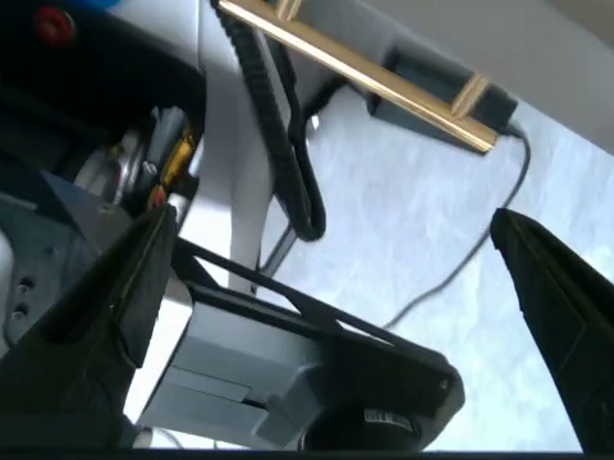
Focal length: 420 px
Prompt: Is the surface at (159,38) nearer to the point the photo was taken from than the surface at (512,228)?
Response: No

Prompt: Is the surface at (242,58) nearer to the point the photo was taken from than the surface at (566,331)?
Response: No

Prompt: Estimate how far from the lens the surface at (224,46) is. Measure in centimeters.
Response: The surface at (224,46) appears at a camera distance of 34.6 cm.

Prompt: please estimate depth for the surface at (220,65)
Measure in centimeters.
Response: The photo places the surface at (220,65) at a depth of 35.7 cm.

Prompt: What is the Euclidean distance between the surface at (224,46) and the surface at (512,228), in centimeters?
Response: The straight-line distance between the surface at (224,46) and the surface at (512,228) is 30.5 cm.

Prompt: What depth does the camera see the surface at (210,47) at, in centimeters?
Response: The surface at (210,47) is at a depth of 34.7 cm.

